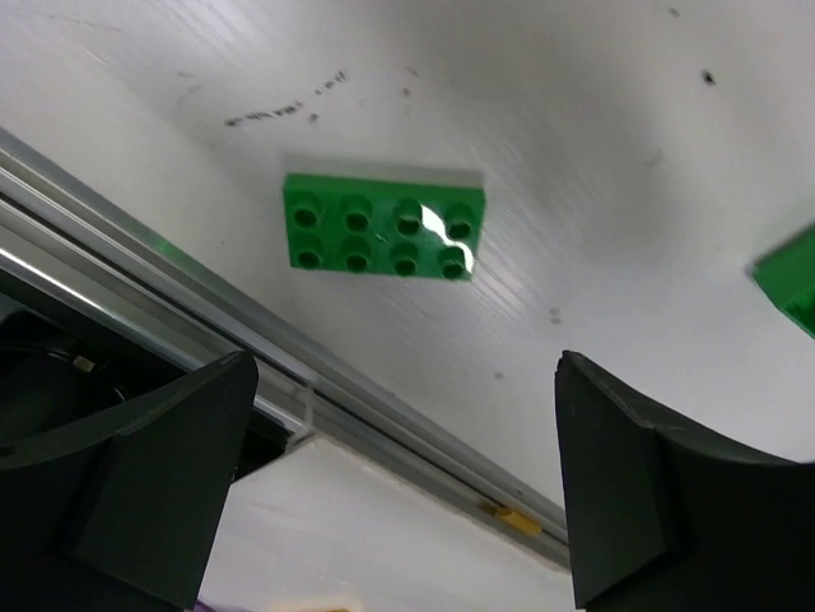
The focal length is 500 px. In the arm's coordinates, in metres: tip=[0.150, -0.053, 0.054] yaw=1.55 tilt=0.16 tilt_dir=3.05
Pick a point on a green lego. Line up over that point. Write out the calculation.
Green lego: at (358, 226)
Spot straight below the gripper: (390, 271)
Gap right in the image ≈ -0.010 m
Gap up in the image ≈ 0.026 m
Image right, in the arm's axes = (cos(yaw), sin(yaw)) = (cos(1.55), sin(1.55)) = (0.021, 1.000)
Image up, in the arm's axes = (-sin(yaw), cos(yaw)) = (-1.000, 0.021)
Move = gap right × image right + gap up × image up = -0.010 × (0.021, 1.000) + 0.026 × (-1.000, 0.021) = (-0.026, -0.009) m
Target = tip + move = (0.150, -0.053) + (-0.026, -0.009) = (0.124, -0.062) m
Distance to move = √((-0.026)² + (-0.009)²) = 0.028 m
Lined up before moving (within 0.02 m)? 0.028 ≥ 0.02, so no
